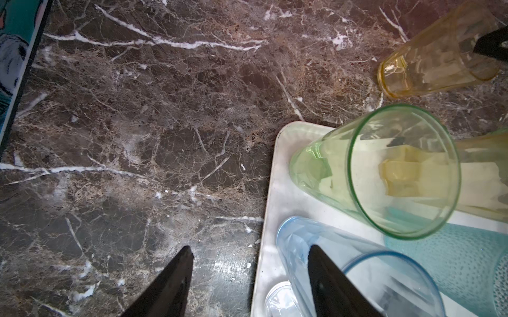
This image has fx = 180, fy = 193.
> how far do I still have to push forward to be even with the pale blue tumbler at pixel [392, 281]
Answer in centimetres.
Around 1.9 centimetres to go.
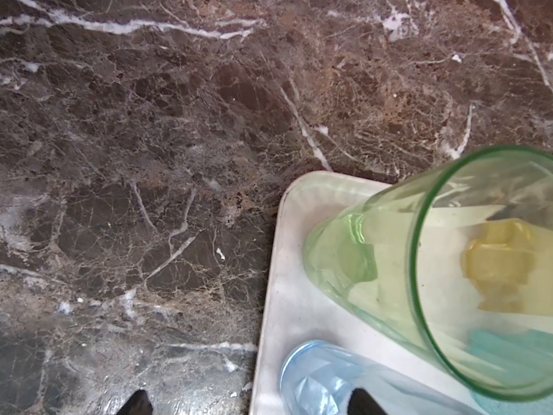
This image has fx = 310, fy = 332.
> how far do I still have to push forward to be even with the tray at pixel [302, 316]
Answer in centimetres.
Around 12.3 centimetres to go.
